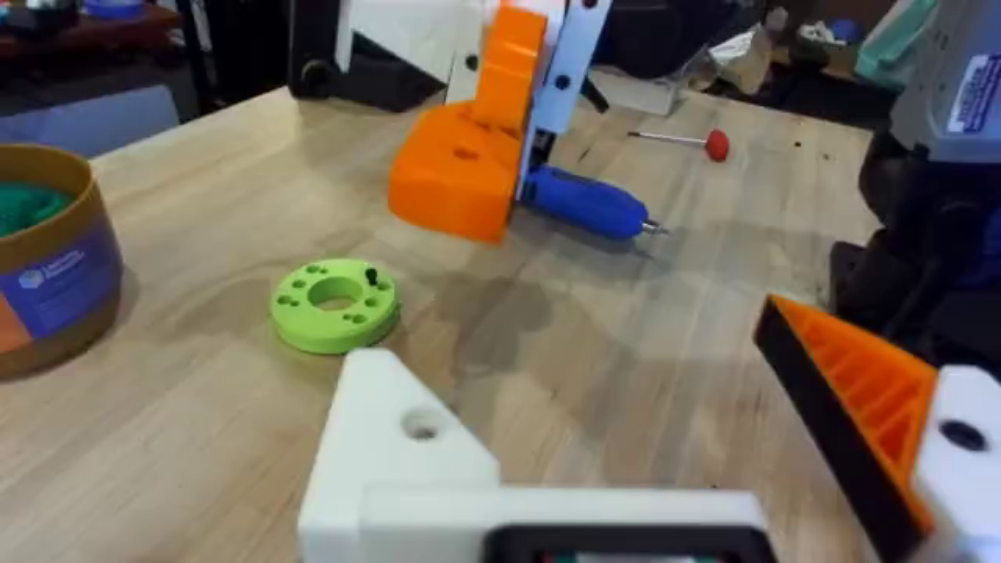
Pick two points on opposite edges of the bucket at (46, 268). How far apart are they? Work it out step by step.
Physical size ~ 14.1 cm
Edges: (61, 150), (61, 360)
Apparent size = 360 - 150 = 210 px
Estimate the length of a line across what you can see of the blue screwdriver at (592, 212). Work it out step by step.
Physical size ~ 4.9 cm
Edges: (585, 231), (605, 181)
Apparent size = sqrt((605 - 585)**2 + (231 - 181)**2) = 54 px
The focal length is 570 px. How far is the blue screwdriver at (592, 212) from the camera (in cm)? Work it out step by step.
Distance = focal length * physical size / apparent size = 570 * 4.9 / 54 = 51.7 cm
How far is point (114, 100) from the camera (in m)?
1.34
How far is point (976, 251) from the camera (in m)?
0.35
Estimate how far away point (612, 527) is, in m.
0.10
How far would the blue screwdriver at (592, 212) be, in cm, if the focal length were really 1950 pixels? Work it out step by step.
Distance = focal length * physical size / apparent size = 1950 * 4.9 / 54 = 176.9 cm
